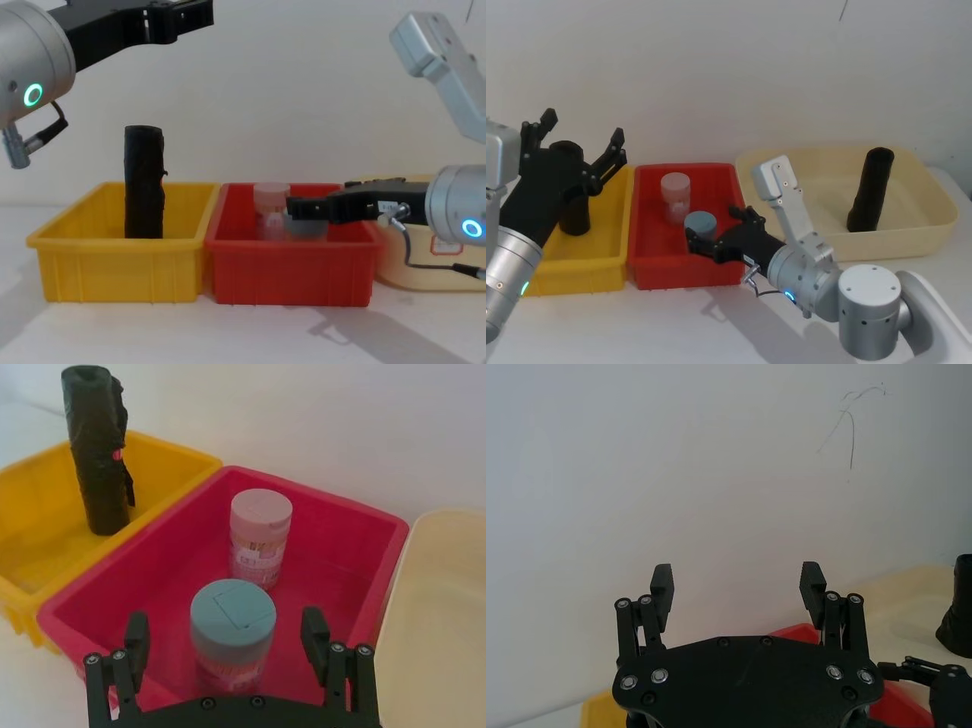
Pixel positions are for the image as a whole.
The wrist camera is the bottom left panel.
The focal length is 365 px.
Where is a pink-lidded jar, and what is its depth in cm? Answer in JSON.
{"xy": [261, 538], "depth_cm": 28.6}
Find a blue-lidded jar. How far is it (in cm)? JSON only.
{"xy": [232, 634], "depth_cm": 19.8}
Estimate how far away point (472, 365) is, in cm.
29.9
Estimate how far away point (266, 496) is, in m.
0.30
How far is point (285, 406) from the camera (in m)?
0.41
